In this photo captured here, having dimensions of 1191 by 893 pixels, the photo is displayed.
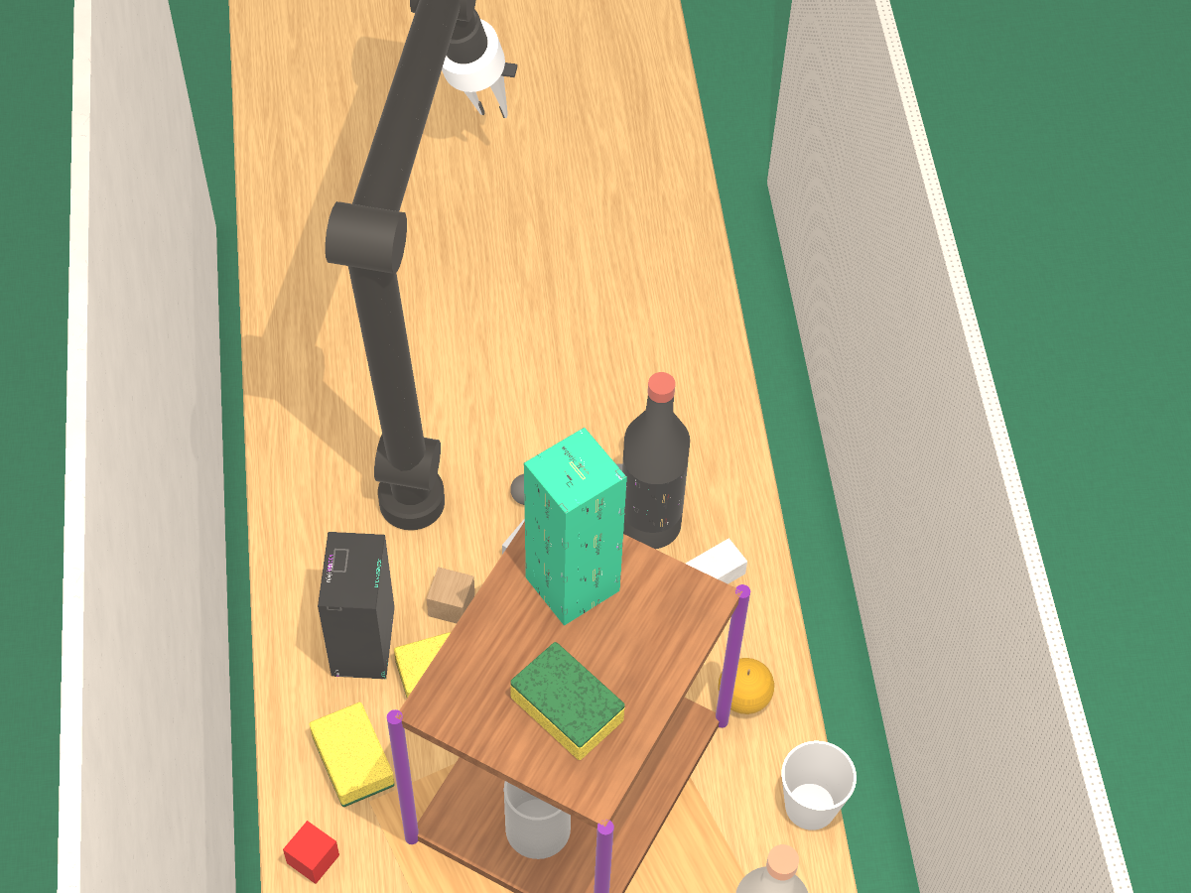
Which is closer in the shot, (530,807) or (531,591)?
(531,591)

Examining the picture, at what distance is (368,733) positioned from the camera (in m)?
2.34

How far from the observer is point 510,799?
2270mm

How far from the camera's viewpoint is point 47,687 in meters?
3.28

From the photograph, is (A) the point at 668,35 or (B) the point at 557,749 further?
(A) the point at 668,35

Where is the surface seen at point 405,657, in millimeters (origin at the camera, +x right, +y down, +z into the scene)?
(-220, 244, 2397)

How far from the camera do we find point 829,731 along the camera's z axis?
10.701 ft

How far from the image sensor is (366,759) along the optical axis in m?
2.32

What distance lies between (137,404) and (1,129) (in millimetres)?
1593

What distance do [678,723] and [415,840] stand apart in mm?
327

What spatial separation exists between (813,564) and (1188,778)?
0.68 m

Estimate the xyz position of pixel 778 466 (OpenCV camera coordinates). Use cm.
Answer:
(31.2, 3.5, 352.7)

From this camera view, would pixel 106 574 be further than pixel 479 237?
No

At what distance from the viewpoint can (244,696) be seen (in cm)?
327.5

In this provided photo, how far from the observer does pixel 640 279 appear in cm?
274.2

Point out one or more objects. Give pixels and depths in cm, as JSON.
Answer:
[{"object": "sponge", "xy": [351, 754], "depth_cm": 232.7}, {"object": "cup", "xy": [817, 783], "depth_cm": 235.0}]

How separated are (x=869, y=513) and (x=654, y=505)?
874 mm

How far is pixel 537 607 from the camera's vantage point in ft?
6.95
